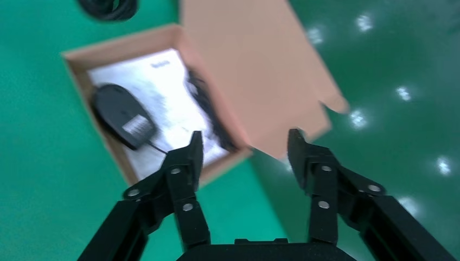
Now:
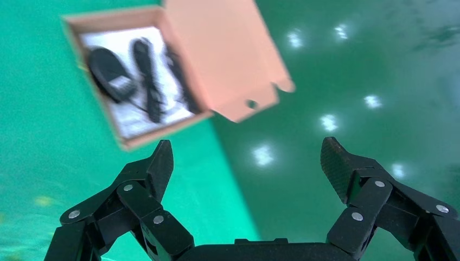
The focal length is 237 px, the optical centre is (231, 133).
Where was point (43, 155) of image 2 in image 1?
[48, 230]
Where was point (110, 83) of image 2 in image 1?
[124, 127]
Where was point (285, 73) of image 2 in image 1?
[335, 88]
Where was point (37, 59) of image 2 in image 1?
[36, 107]
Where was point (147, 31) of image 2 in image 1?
[165, 55]
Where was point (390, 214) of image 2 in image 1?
on the gripper
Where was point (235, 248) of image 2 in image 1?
on the gripper
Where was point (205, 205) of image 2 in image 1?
out of view
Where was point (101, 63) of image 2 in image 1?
[110, 104]
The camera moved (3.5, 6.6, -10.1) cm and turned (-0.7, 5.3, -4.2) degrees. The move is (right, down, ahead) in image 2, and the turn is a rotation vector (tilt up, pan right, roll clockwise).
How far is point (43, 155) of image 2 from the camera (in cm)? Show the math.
Same point in image 1: (48, 230)
Lens distortion: small
Corrected for the turn = (48, 230) rotated by (0.7, -5.3, 4.2) degrees = (4, 219)
Shift in y = 219 − 155 = 64 px
Pixels from centre = 219 − 133 = 86 px
Depth = (focal length × move down − pixels from centre × move ahead) / shift = (237 × 6.6 − 86 × (-10.1)) / 64 = (1564.2 − (-868.6)) / 64 = 2432.8 / 64 = 38.0 cm
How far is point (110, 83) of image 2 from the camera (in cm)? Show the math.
Same point in image 1: (124, 127)
Lens distortion: small
Corrected for the turn = (124, 127) rotated by (0.7, -5.3, 4.2) degrees = (97, 115)
Shift in y = 115 − 83 = 32 px
Pixels from centre = 115 − 133 = -18 px
Depth = (focal length × move down − pixels from centre × move ahead) / shift = (237 × 6.6 − (-18) × (-10.1)) / 32 = (1564.2 − 181.8) / 32 = 1382.4 / 32 = 43.2 cm
